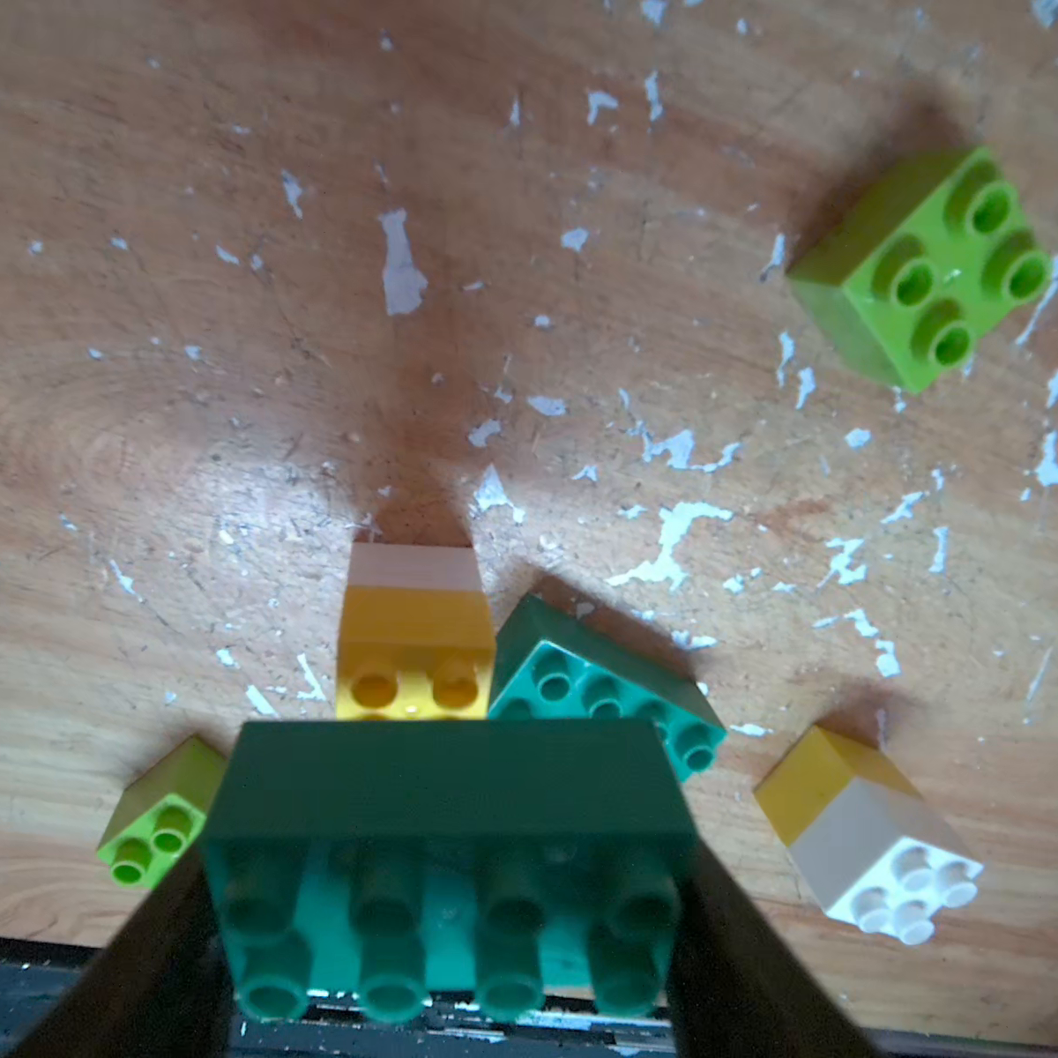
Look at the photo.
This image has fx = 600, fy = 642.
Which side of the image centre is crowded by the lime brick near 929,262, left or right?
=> right
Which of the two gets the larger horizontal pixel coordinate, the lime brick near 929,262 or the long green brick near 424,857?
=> the lime brick
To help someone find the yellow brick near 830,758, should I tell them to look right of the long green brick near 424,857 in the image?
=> yes
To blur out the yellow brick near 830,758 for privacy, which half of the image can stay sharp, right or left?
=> left
